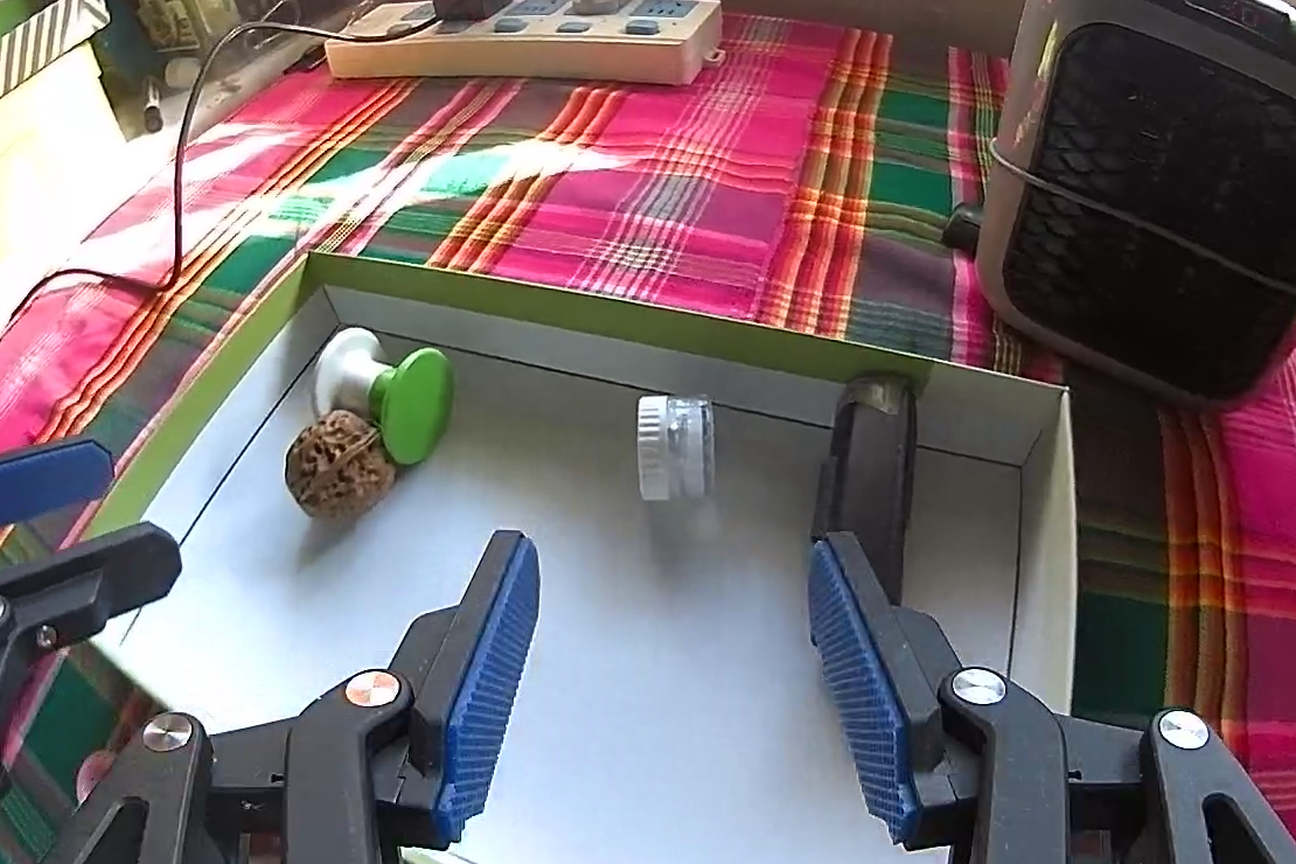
- camera range to the black cylinder: 16.4 centimeters
- the jar distance from viewpoint: 17.5 centimeters
- the jar width across: 1.9 centimeters
- object length the jar: 2.6 centimeters
